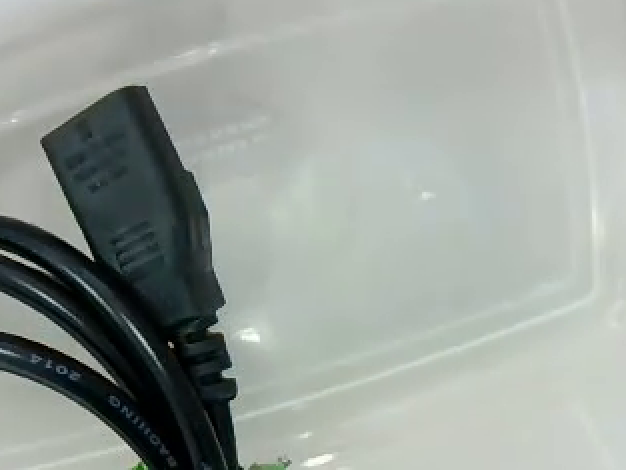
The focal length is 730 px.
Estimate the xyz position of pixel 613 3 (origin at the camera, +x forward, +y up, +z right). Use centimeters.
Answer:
(22.1, 7.9, 10.1)

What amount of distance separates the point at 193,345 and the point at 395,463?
0.165m

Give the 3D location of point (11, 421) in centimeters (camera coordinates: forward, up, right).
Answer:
(23.3, -6.4, -10.6)

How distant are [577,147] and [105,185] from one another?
17.6 centimetres

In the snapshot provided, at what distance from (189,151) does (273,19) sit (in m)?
0.047

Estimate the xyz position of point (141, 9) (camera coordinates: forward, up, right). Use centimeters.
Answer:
(19.0, 6.3, -4.5)

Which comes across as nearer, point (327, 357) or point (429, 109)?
point (429, 109)

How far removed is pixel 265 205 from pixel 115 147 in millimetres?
107

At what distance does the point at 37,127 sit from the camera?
20.1cm

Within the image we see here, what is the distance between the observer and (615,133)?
0.241 meters

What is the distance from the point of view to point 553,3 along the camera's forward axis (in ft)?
0.725

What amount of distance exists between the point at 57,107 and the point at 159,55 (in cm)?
3.3

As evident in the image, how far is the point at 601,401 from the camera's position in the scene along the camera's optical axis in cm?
24.9

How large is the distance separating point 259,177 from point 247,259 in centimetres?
2.7

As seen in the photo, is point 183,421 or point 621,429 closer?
point 183,421

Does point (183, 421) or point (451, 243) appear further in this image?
point (451, 243)

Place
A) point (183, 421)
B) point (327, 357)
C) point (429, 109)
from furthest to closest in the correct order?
point (327, 357) → point (429, 109) → point (183, 421)

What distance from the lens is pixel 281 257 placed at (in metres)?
0.233

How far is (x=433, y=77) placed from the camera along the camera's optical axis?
0.222 m

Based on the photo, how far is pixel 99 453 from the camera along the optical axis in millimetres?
244

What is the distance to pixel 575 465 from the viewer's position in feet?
0.771

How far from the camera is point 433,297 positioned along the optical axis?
0.811 ft

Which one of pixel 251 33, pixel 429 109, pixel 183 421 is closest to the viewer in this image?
pixel 183 421
